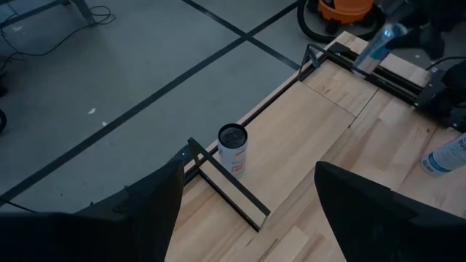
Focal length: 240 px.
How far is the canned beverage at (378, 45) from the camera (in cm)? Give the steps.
Real span ≈ 5.1 cm
Endpoints: (372, 40), (388, 54)
Apparent span = sqrt((388 - 372)^2 + (54 - 40)^2) = 21 px
Depth = focal length * real span / apparent span = 240 * 5.1 / 21 = 58.3 cm
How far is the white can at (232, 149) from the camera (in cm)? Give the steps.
Real span ≈ 5.1 cm
Endpoints: (218, 149), (246, 149)
Apparent span = 246 - 218 = 28 px
Depth = focal length * real span / apparent span = 240 * 5.1 / 28 = 43.7 cm
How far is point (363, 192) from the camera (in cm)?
7.5
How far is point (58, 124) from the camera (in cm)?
168.2
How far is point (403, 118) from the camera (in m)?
0.71
